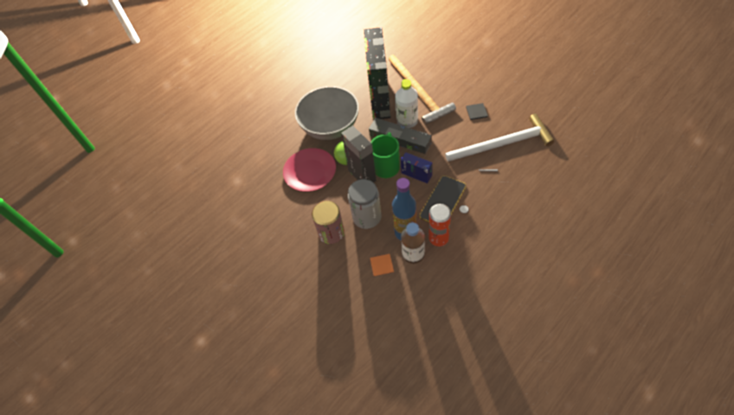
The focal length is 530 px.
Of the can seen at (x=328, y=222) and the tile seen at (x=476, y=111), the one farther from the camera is the tile.
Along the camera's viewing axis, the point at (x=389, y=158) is 148 cm out.
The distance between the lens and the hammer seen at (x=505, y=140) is 156 cm.
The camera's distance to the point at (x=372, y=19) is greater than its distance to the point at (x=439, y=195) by 45 cm.
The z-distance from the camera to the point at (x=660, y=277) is 132 cm.
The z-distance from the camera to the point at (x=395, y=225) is 139 cm.
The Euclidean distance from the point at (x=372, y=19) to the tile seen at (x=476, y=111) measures 59 cm.
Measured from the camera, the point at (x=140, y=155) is 169 cm away.
